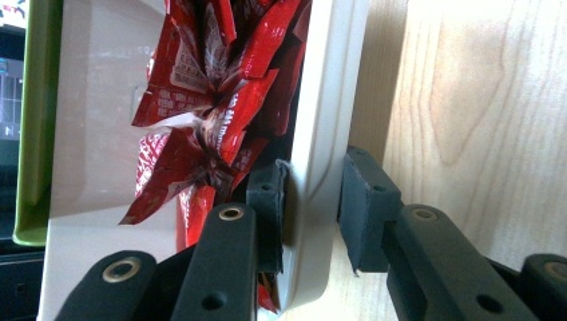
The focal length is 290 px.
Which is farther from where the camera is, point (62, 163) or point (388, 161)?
point (62, 163)

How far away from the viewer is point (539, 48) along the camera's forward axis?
8.4 centimetres

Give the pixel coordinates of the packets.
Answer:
[221,87]

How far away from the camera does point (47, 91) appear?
14.6cm

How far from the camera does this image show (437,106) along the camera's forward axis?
0.107 metres

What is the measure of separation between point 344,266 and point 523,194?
0.082 meters

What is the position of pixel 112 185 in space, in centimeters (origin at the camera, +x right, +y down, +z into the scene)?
(-10.2, 1.5, 17.3)

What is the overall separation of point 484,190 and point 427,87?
4.3 cm

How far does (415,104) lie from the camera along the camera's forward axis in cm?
11.5

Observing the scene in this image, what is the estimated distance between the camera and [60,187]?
0.511 ft

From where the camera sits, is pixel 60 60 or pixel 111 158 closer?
pixel 60 60

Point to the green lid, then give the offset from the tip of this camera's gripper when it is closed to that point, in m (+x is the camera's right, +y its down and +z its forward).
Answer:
(36, 113), offset (-0.132, -0.031, 0.030)

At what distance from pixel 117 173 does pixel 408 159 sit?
161mm

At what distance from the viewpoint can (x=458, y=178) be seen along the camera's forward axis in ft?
0.329

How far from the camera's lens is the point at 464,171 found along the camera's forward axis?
9.9 centimetres

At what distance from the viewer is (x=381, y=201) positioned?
7.1cm

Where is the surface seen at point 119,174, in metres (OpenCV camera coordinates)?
(-0.099, 0.008, 0.175)

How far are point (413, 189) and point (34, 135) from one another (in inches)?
7.03
